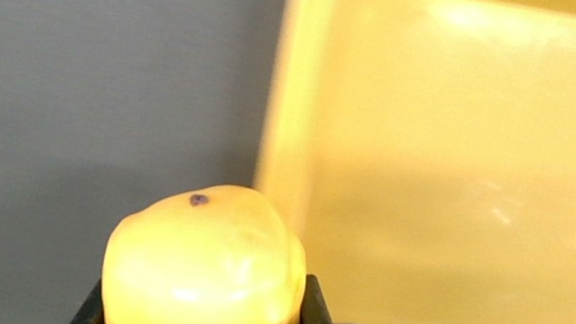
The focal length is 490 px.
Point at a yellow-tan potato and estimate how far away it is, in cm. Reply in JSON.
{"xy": [197, 289], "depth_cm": 11.8}
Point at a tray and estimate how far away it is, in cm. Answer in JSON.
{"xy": [461, 146], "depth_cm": 23.4}
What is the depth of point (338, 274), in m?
0.245
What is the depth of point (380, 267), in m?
0.245
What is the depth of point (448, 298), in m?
0.250
